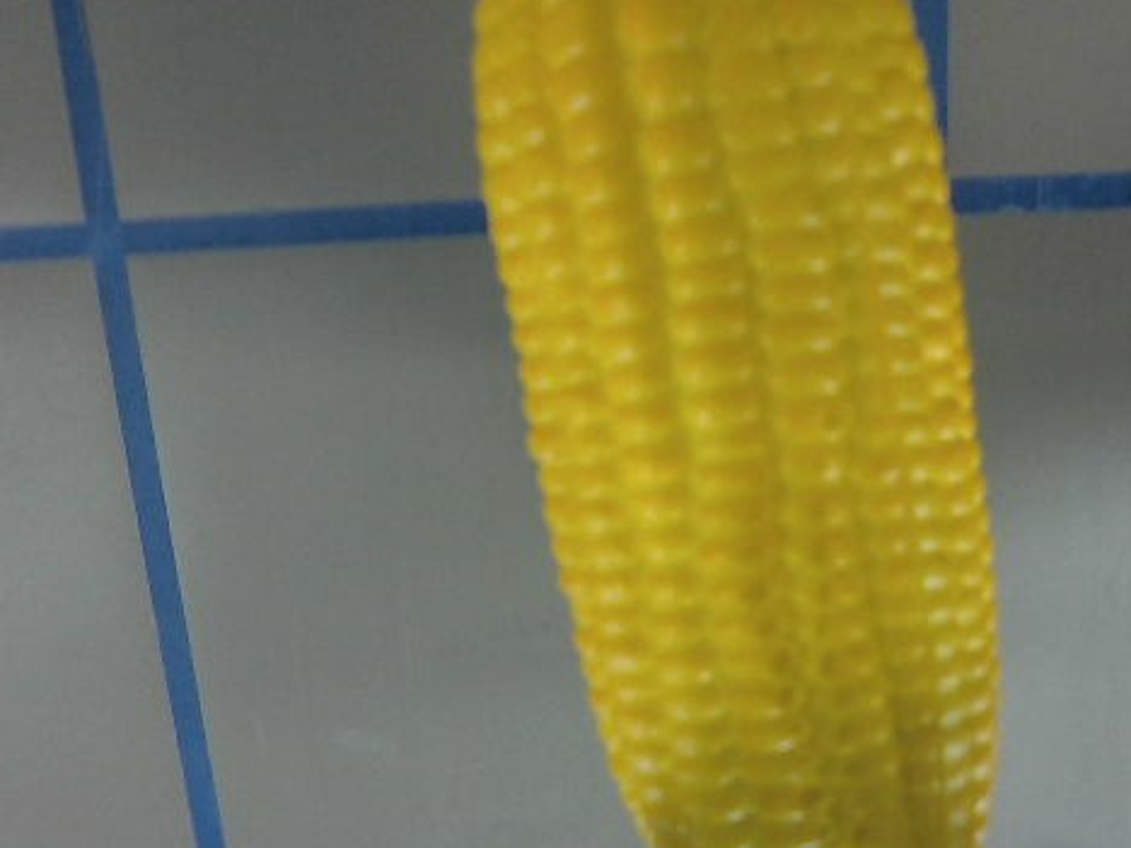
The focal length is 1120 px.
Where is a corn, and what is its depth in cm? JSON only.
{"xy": [711, 143], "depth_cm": 11.4}
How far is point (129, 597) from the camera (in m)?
0.330
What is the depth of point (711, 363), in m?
0.116
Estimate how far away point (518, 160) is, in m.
0.120
